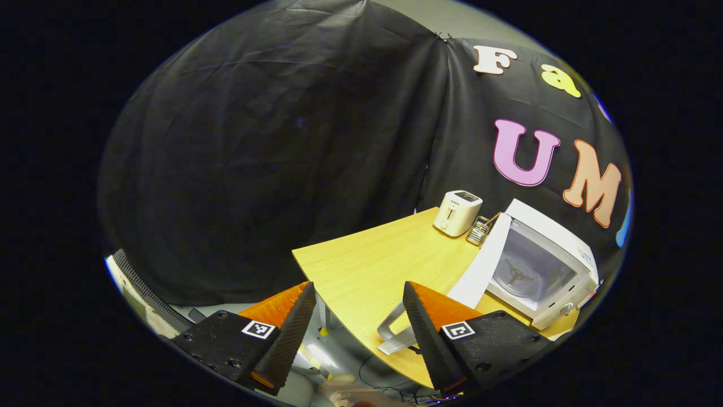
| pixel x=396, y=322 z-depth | 30.3cm |
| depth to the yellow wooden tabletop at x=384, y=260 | 48.8cm |
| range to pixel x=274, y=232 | 61.4cm |
